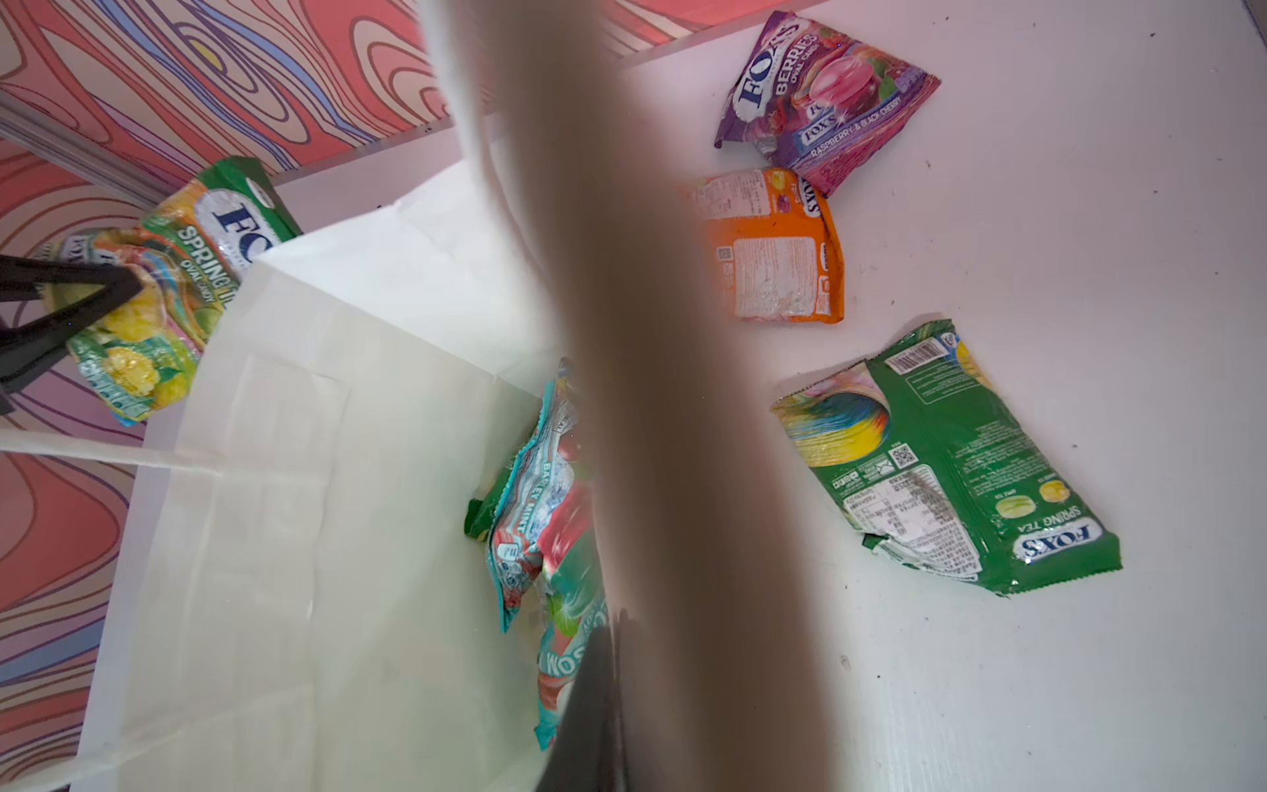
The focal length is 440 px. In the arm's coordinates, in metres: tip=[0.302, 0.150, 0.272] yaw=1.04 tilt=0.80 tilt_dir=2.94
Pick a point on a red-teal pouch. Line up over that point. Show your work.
Red-teal pouch: pixel (542, 507)
Going straight down, the gripper lands at: (715, 563)
Error right in the picture ≈ -0.069 m
Error up in the picture ≈ 0.033 m
Picture right, in the arm's axes = (cos(yaw), sin(yaw)) = (cos(1.04), sin(1.04)) = (0.506, 0.862)
Picture up, in the arm's axes = (-sin(yaw), cos(yaw)) = (-0.862, 0.506)
Move = error right · picture right + error up · picture up = -0.069 · (0.506, 0.862) + 0.033 · (-0.862, 0.506) = (-0.063, -0.043) m
Goal = tip + move = (0.302, 0.150) + (-0.063, -0.043) = (0.239, 0.107) m
Distance to move = √((-0.063)² + (-0.043)²) = 0.076 m
Already lined up (within 0.02 m)? 0.076 ≥ 0.02, so no
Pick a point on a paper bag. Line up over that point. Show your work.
Paper bag: pixel (274, 480)
Going straight down, the gripper lands at: (715, 563)
Error right in the picture ≈ -0.137 m
Error up in the picture ≈ 0.040 m
Picture right, in the arm's axes = (cos(yaw), sin(yaw)) = (cos(1.04), sin(1.04)) = (0.506, 0.862)
Picture up, in the arm's axes = (-sin(yaw), cos(yaw)) = (-0.862, 0.506)
Move = error right · picture right + error up · picture up = -0.137 · (0.506, 0.862) + 0.040 · (-0.862, 0.506) = (-0.104, -0.098) m
Goal = tip + move = (0.302, 0.150) + (-0.104, -0.098) = (0.198, 0.052) m
Distance to move = √((-0.104)² + (-0.098)²) = 0.143 m
Already lined up (within 0.02 m)? 0.143 ≥ 0.02, so no
